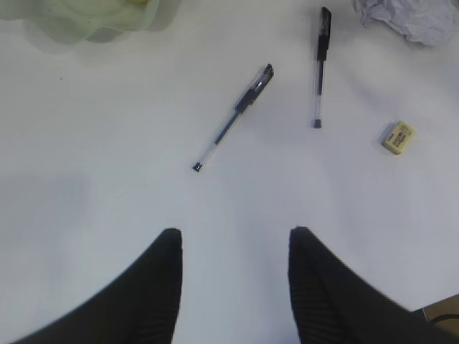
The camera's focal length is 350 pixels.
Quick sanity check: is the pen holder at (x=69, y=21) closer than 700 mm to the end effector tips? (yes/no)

yes

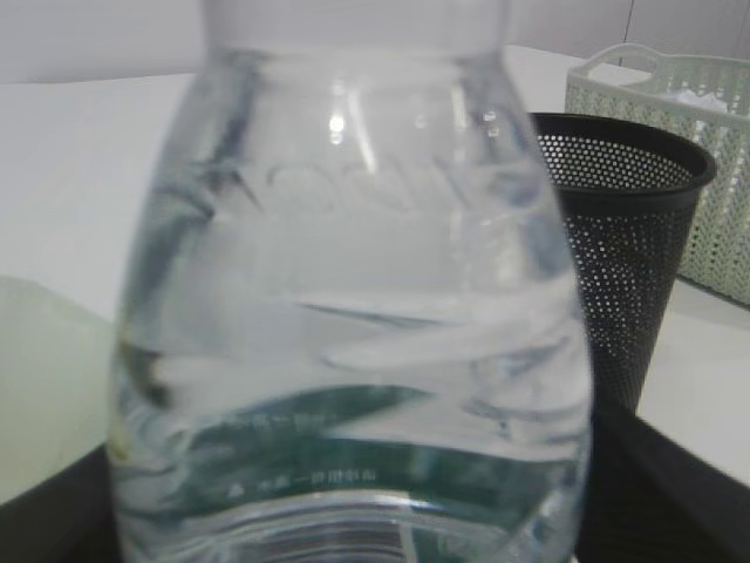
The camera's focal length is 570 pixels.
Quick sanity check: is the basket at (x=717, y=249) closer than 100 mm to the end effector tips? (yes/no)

no

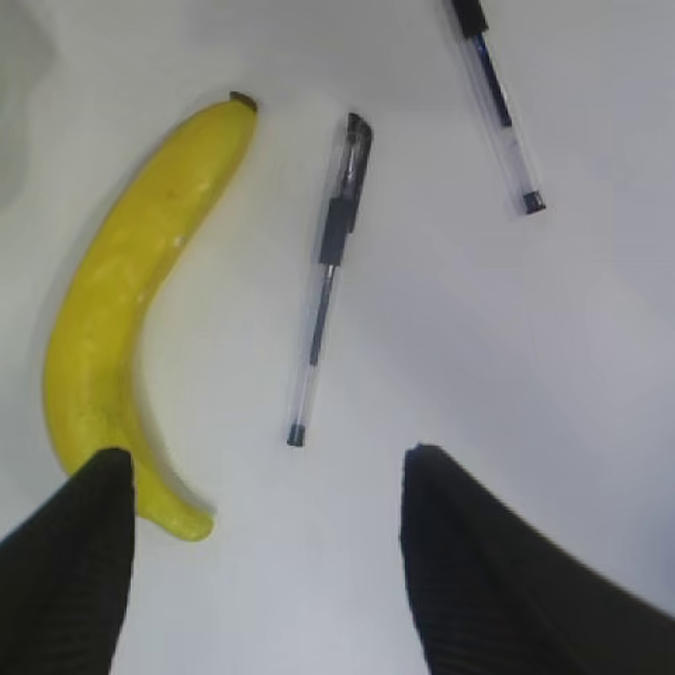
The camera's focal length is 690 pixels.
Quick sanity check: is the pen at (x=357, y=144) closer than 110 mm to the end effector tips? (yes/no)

no

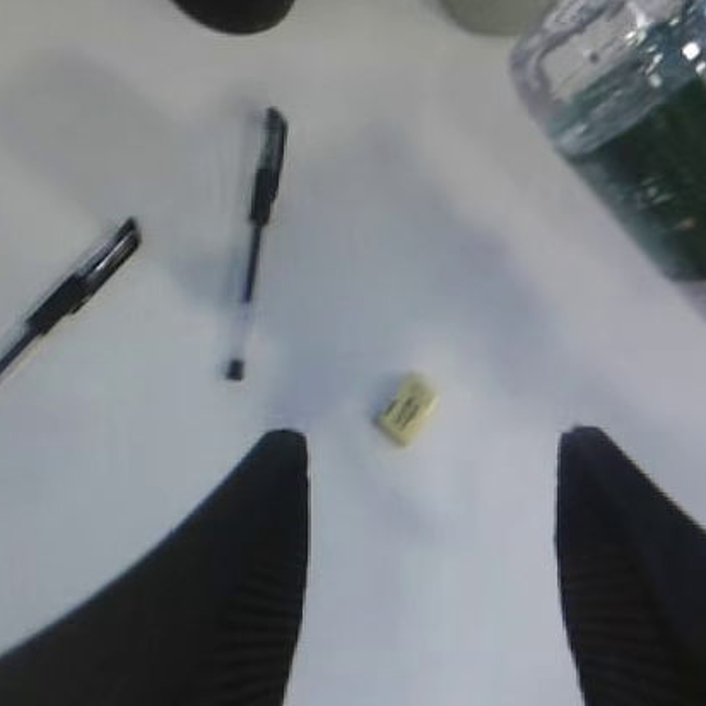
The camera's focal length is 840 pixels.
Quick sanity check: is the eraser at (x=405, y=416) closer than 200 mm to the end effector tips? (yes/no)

no

